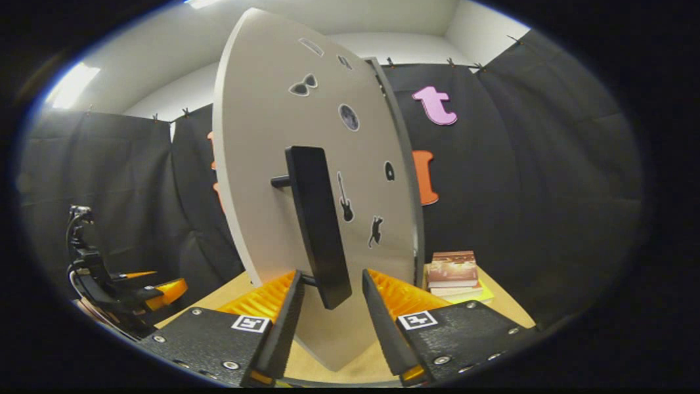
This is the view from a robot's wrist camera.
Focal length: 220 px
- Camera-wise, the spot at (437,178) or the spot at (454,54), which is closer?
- The spot at (437,178)
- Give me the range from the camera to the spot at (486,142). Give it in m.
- 0.781 meters
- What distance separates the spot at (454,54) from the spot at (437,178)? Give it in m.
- 1.631 meters
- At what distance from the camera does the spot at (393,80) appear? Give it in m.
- 0.861 meters
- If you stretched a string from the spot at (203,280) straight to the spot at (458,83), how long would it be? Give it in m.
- 1.782 meters
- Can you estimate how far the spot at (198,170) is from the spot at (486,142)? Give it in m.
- 1.406 meters
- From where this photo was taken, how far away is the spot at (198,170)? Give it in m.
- 0.858 meters
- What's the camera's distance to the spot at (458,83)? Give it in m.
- 0.786 meters
